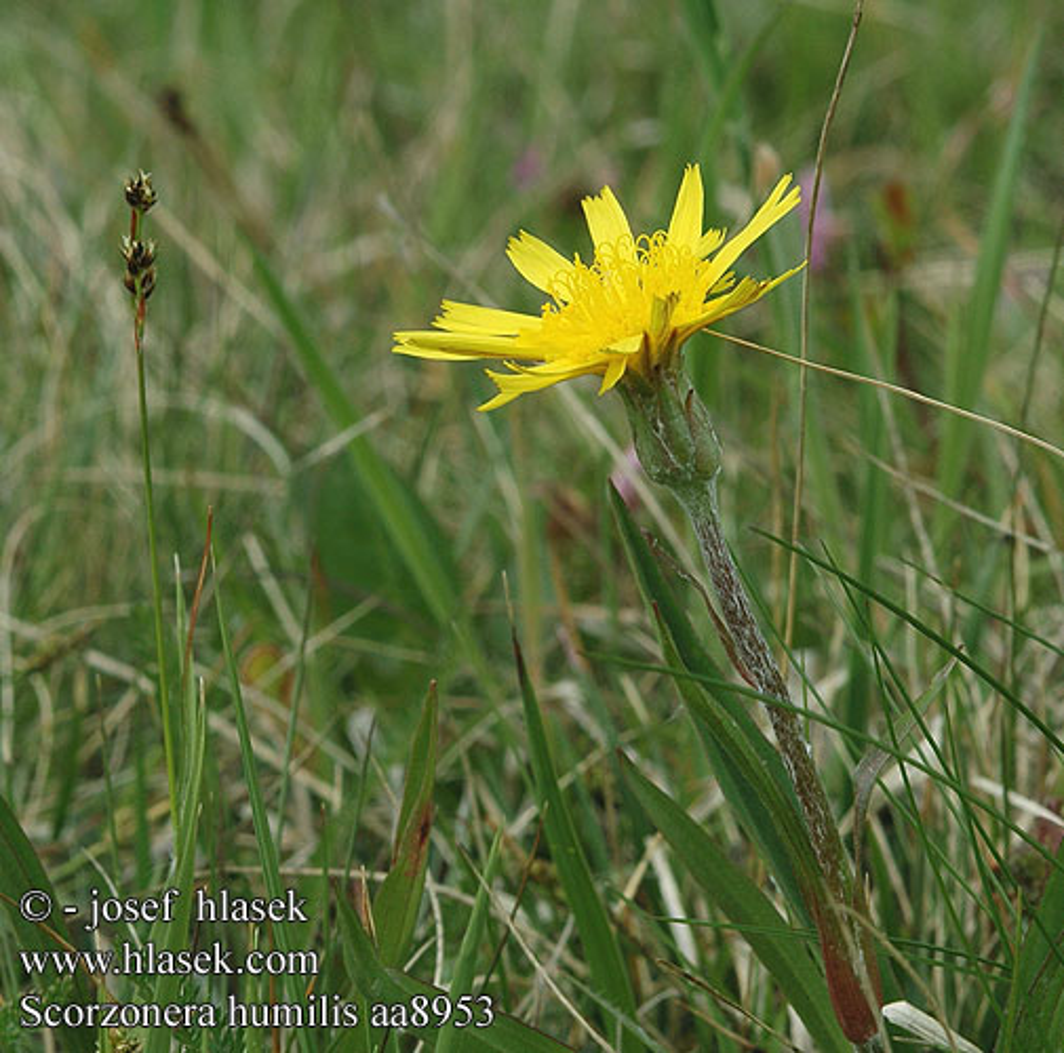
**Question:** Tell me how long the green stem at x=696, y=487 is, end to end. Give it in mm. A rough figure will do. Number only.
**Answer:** 74

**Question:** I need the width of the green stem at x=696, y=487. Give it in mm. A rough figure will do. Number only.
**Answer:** 3

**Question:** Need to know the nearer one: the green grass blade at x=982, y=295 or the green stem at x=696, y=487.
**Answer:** green stem

